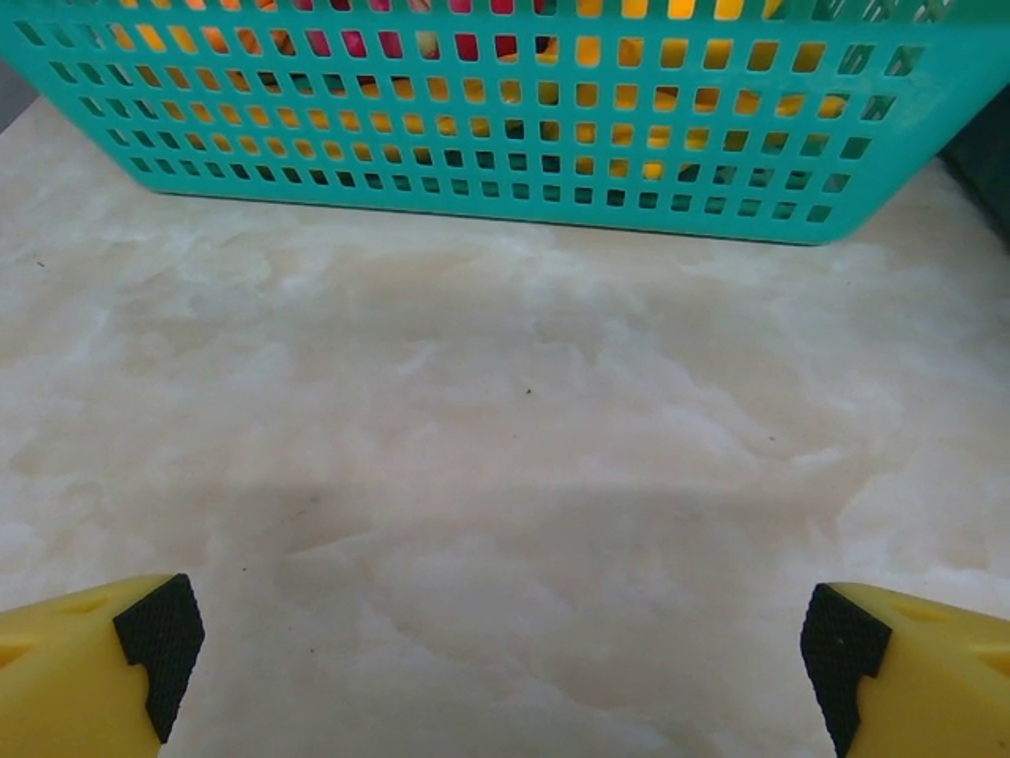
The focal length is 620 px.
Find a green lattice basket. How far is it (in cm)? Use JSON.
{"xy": [505, 142], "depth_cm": 19.5}
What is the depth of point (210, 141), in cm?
22.0
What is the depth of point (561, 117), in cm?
18.1
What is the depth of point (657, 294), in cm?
20.8
